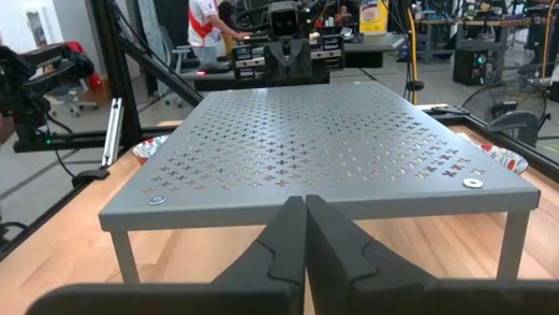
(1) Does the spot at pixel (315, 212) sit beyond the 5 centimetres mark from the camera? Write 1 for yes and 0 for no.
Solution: 1
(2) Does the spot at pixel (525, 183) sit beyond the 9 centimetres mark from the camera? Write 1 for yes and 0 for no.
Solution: 1
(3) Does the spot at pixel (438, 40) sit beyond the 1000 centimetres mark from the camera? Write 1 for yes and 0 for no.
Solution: 0
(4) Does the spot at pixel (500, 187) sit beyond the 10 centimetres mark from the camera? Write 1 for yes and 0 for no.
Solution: 1
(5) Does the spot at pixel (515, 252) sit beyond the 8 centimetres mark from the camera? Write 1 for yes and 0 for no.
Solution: 1
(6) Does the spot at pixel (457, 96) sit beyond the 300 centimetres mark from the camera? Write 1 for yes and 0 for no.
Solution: 1
